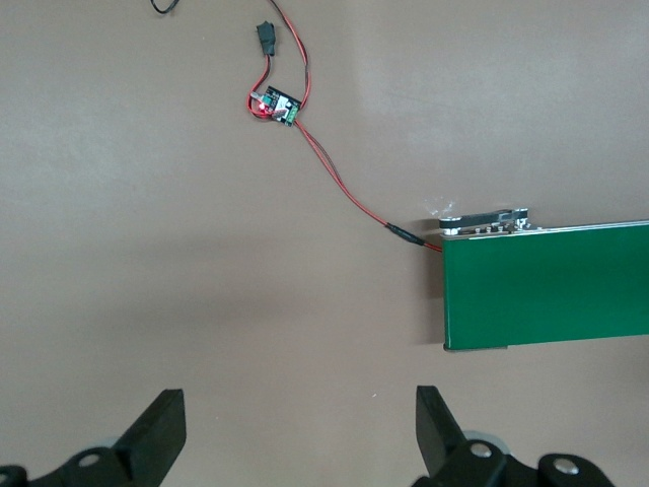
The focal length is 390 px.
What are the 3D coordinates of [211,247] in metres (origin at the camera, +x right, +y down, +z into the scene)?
(-0.167, -0.001, 0.565)

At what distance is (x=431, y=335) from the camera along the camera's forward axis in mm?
590

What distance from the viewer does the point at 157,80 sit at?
1.706 ft

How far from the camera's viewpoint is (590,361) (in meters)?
0.596

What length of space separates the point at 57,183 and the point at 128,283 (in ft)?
0.558

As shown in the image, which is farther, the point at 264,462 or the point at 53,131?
the point at 264,462

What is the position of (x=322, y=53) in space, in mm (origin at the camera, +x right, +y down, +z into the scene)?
(-6, -255, 512)

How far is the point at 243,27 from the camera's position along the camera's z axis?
1.660ft

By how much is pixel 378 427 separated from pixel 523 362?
24.6cm

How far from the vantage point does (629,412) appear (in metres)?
0.612

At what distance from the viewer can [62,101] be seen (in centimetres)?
52.6

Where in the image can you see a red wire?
(340, 188)

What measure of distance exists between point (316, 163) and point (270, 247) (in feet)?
0.442

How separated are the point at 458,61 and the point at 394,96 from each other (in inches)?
3.69

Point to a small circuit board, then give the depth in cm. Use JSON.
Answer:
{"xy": [277, 105], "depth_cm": 51.6}

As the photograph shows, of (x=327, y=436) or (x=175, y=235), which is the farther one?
(x=327, y=436)

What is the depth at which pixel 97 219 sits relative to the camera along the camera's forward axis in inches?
21.97

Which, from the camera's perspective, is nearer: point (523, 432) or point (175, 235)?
point (175, 235)

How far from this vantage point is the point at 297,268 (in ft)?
1.873
